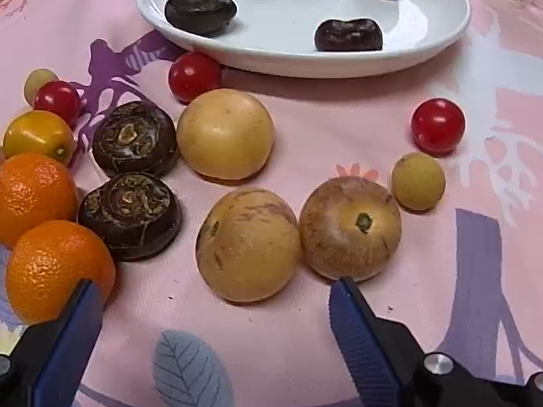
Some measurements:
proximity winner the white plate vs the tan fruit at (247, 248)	The tan fruit.
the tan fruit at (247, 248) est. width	4 cm.
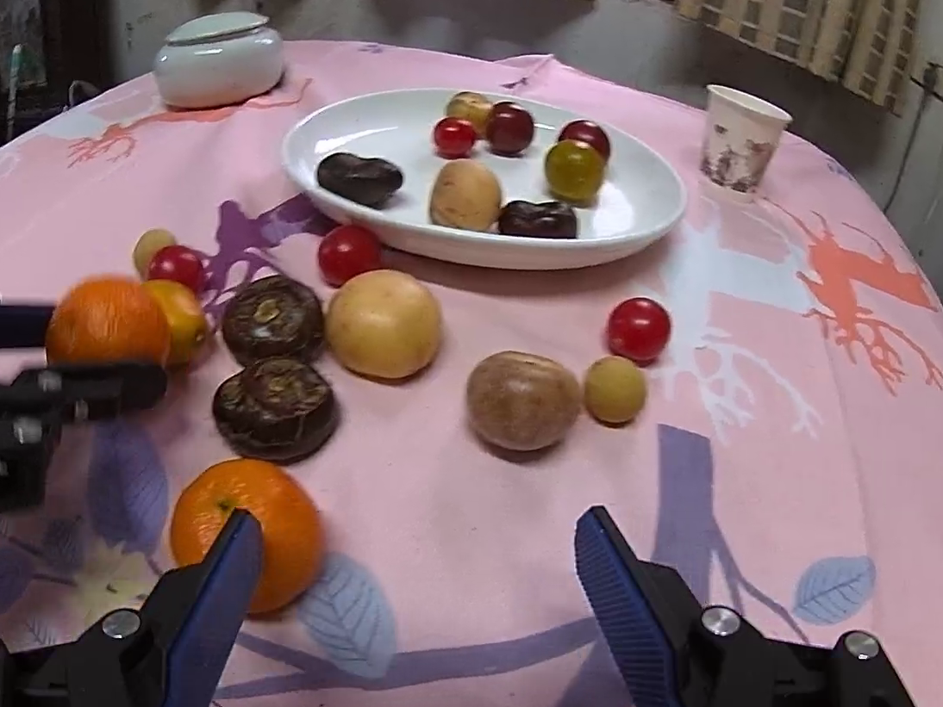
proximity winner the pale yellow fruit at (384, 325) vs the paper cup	The pale yellow fruit.
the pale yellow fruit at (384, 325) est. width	4 cm.
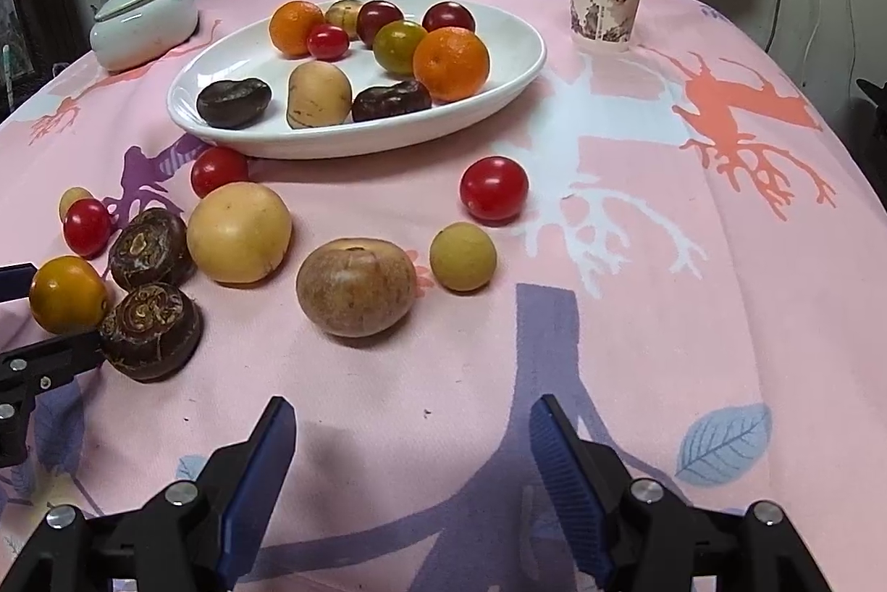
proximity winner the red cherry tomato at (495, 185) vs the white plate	The red cherry tomato.
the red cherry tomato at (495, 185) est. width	3 cm.
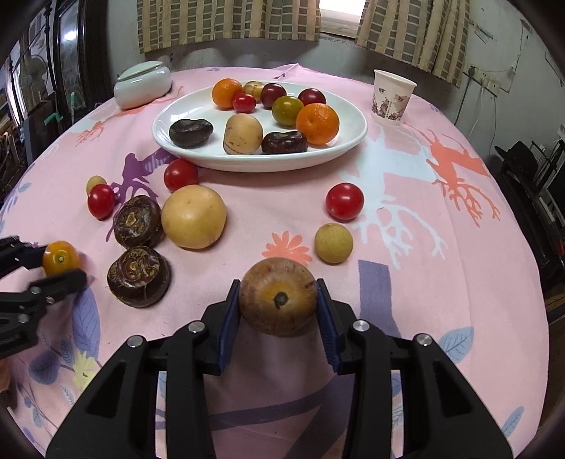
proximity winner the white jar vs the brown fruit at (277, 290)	The brown fruit.
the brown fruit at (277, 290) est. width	4 cm.
